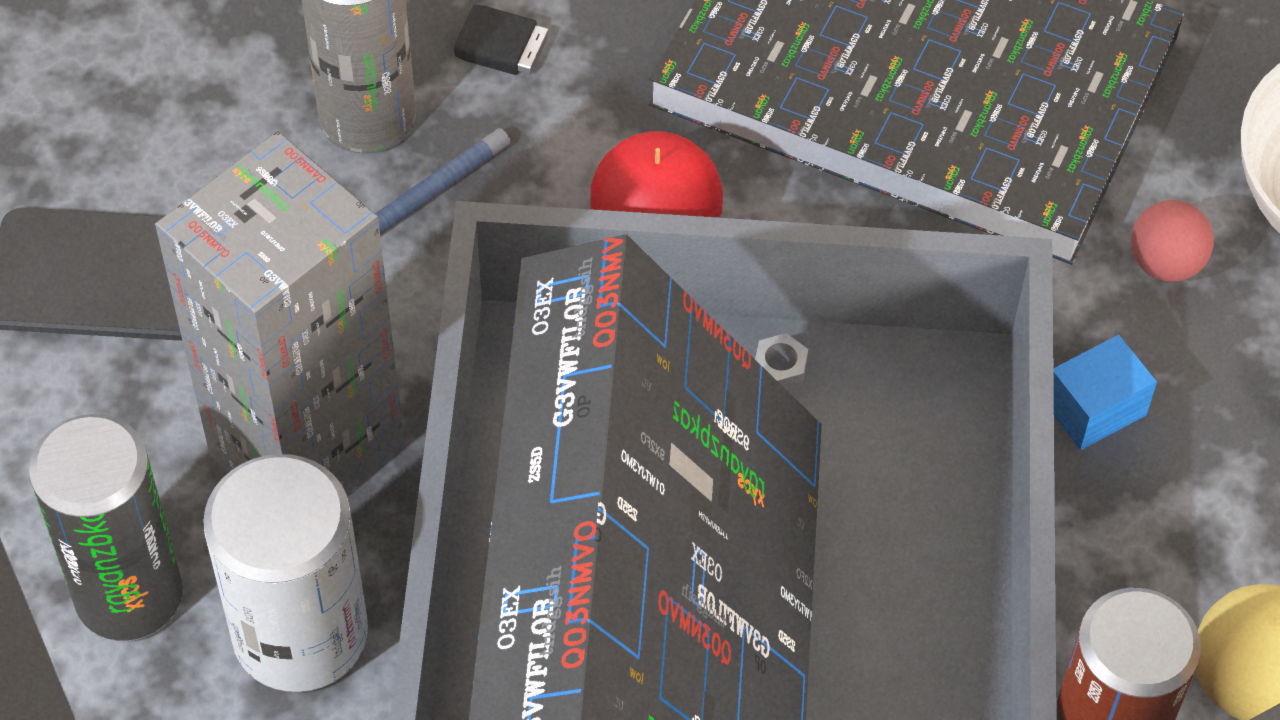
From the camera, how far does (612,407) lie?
120.4 centimetres

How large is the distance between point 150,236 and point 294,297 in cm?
26.7

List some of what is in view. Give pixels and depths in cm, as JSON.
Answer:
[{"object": "pen", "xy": [442, 179], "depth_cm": 150.9}, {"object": "plug", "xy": [500, 40], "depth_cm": 155.7}]

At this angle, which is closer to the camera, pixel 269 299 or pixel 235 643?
pixel 269 299

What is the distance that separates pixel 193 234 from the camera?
49.25 inches

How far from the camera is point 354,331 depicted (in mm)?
1311

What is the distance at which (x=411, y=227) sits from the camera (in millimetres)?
1505

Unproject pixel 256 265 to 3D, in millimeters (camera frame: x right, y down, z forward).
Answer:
(-169, -42, 1243)

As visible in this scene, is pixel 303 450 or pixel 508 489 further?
pixel 303 450

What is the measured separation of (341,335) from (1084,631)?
363 millimetres

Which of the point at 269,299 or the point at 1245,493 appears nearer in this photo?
the point at 269,299

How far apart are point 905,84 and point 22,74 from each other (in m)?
0.48

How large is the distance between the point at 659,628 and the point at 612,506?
0.194 feet

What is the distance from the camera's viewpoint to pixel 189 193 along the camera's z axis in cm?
151.5

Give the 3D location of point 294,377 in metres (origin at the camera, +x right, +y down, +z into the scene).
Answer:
(-0.159, 0.008, 1.295)

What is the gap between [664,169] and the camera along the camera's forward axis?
144.8 centimetres

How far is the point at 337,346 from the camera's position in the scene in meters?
1.31

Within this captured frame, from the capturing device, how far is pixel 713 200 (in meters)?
1.46
